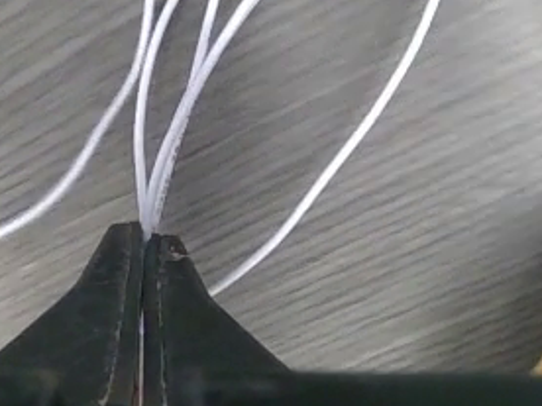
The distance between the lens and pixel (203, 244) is 161 mm.
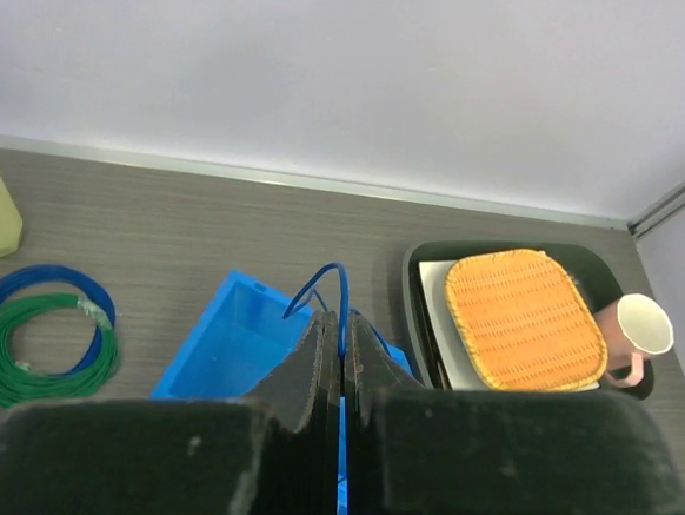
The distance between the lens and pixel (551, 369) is 560 mm.
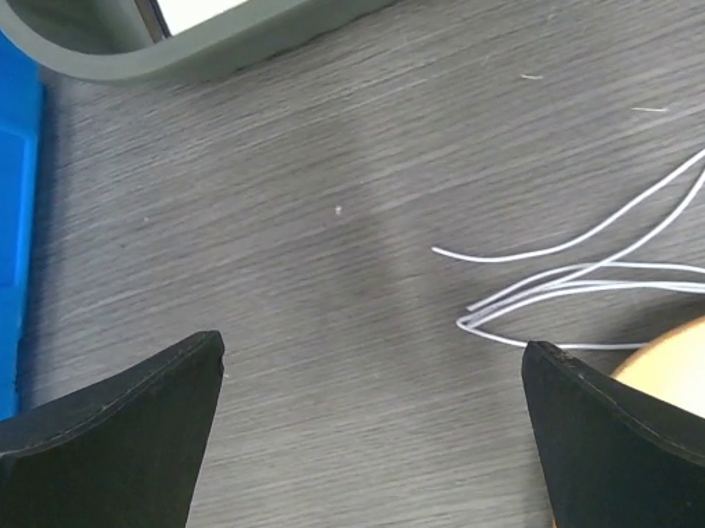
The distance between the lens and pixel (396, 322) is 230 mm.
